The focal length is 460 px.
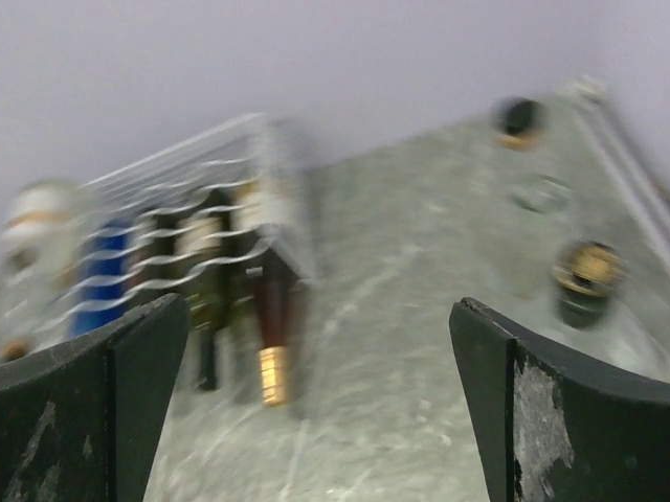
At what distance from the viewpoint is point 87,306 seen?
1.982ft

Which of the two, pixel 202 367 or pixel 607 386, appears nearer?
pixel 607 386

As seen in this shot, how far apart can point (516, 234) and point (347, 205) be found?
0.232 m

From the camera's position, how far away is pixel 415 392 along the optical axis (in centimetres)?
48.1

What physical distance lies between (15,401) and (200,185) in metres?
0.612

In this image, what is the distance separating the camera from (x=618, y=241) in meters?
0.490

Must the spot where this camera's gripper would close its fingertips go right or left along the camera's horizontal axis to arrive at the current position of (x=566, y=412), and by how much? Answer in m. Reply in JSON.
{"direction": "right", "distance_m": 0.044}

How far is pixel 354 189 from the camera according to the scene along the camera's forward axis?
660mm

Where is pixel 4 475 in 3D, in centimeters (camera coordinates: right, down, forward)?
(-5.0, 3.4, 6.8)

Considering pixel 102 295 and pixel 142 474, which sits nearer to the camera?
pixel 142 474

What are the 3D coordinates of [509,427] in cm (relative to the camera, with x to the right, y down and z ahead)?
(3.9, 3.9, 10.0)

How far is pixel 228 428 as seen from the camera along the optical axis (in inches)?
21.03

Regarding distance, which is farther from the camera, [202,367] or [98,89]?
[98,89]

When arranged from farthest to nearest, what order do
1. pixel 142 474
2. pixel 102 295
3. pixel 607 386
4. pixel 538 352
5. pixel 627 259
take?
1. pixel 102 295
2. pixel 627 259
3. pixel 142 474
4. pixel 538 352
5. pixel 607 386

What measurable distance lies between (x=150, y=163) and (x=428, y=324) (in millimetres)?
431

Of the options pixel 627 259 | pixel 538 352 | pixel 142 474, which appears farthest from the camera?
pixel 627 259

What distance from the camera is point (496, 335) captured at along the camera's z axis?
107mm

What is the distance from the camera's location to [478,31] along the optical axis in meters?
0.559

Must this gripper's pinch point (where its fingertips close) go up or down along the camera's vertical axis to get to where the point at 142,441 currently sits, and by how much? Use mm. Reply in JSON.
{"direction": "down", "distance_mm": 31}

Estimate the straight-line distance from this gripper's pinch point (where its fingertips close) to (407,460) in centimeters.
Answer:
36.4

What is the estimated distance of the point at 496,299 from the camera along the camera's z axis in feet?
1.649

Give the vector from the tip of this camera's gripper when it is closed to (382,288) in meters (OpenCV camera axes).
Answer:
(0.064, 0.028, 0.410)

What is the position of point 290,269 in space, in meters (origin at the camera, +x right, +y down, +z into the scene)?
(-0.056, 0.023, 0.572)

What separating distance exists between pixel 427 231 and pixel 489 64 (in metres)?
0.239

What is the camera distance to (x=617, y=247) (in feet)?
1.596

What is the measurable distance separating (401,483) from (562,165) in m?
0.416

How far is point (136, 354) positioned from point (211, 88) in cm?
55.1
